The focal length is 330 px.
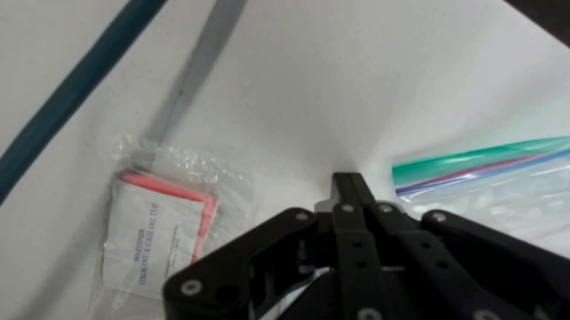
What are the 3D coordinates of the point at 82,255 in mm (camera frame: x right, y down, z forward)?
(-106, 48, 169)

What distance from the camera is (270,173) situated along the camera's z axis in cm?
16.4

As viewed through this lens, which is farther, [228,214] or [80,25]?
[228,214]

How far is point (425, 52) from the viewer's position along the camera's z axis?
0.149 m

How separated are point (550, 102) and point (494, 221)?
0.227 feet

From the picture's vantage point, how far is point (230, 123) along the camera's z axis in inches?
6.00

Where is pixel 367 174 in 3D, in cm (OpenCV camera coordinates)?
(4.1, 0.7, 16.9)

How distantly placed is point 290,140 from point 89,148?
92 millimetres

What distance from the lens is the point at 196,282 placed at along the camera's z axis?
3.41 inches

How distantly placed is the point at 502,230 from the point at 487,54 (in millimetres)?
102

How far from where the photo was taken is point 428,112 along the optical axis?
0.524 ft

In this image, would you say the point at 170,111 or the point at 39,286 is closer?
the point at 170,111

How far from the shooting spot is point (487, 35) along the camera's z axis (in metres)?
0.149

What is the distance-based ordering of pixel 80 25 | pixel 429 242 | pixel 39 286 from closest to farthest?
pixel 429 242
pixel 80 25
pixel 39 286

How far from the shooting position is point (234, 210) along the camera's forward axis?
0.166 m

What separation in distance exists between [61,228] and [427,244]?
16.7cm

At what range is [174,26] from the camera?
0.136m

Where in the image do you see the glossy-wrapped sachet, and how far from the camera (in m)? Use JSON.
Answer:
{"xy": [153, 239], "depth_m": 0.160}
